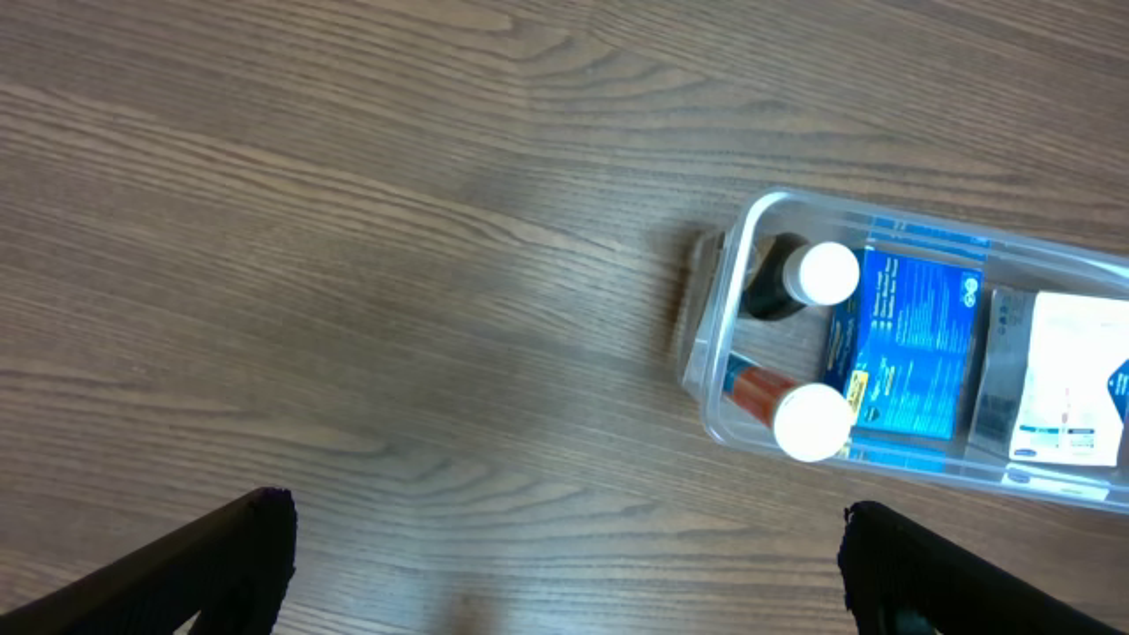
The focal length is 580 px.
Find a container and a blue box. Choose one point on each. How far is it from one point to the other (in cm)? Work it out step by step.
Container: pixel (1025, 263), depth ≈ 32.2 cm
Blue box: pixel (900, 337), depth ≈ 35.2 cm
Difference across the image ≈ 6.9 cm
Depth difference = 35.2 - 32.2 = 3.0 cm
Straight-line distance = sqrt(difference across the image^2 + depth difference^2) = sqrt(6.9^2 + 3.0^2) = 7.5 cm
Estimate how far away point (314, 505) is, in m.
0.36
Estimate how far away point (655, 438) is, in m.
0.38
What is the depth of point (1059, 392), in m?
0.35
